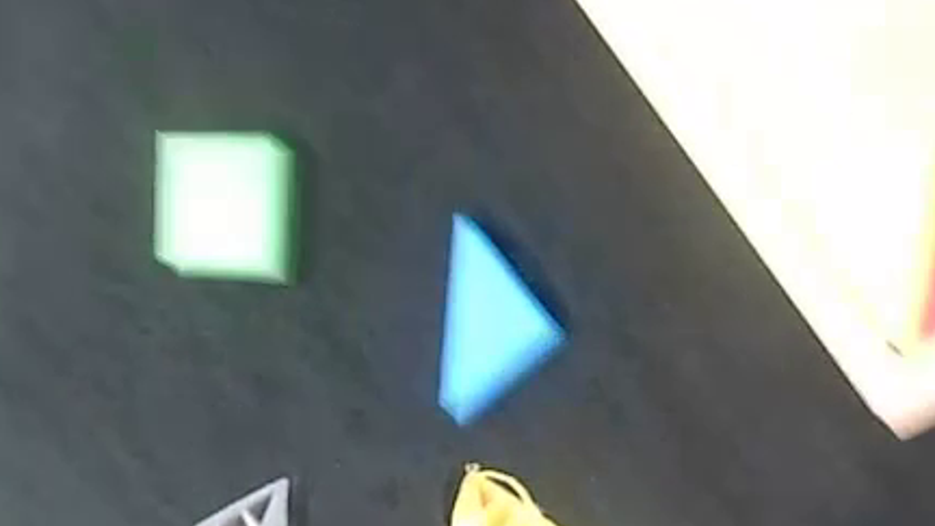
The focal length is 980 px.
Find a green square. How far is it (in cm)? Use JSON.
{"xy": [224, 204], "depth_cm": 27.2}
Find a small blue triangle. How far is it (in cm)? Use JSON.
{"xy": [490, 321], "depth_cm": 24.2}
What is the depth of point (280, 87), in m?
0.27
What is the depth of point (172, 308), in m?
0.29
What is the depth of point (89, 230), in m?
0.30
